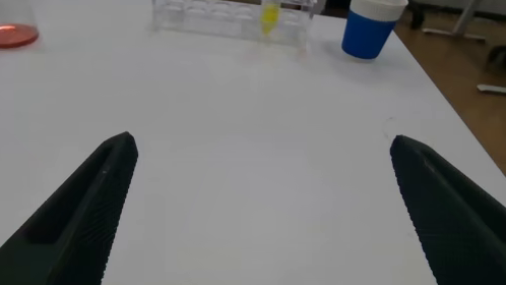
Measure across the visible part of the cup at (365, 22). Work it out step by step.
True size ~ 6.4 cm
Edge pixels: (348, 18), (392, 29)
Size in the image = sqrt((392 - 348)**2 + (29 - 18)**2) = 45 px
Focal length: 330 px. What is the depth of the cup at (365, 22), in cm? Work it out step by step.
Distance from the camera = focal length * true size / size in the image = 330 * 6.4 / 45 = 46.9 cm
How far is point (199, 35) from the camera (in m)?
0.511
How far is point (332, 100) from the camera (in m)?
0.422
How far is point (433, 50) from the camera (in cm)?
247.2
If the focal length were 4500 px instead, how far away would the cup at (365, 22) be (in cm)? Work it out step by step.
Distance from the camera = focal length * true size / size in the image = 4500 * 6.4 / 45 = 640.0 cm
